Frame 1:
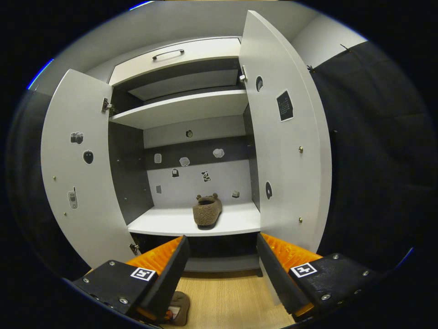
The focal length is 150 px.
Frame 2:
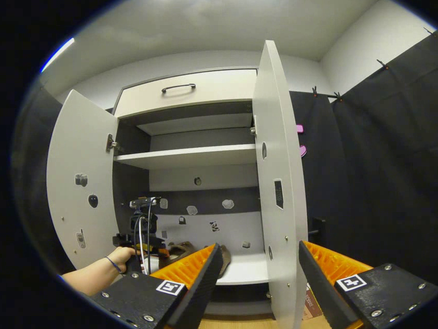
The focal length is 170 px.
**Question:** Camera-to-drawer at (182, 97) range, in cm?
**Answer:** 53.0

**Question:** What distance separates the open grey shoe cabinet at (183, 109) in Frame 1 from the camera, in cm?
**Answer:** 50.4

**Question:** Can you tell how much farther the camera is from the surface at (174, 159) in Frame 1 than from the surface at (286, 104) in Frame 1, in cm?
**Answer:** 53.9

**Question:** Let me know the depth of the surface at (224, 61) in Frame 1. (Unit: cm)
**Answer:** 42.0

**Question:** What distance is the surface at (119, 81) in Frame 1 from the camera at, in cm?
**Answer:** 39.1

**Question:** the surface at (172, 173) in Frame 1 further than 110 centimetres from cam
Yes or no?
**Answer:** no

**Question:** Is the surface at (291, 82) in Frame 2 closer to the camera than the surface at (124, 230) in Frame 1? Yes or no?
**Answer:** no

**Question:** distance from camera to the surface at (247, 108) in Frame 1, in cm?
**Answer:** 52.3

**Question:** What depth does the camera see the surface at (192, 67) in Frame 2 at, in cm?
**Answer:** 181.7

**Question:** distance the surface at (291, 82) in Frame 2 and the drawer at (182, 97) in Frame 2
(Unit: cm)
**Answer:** 173.9

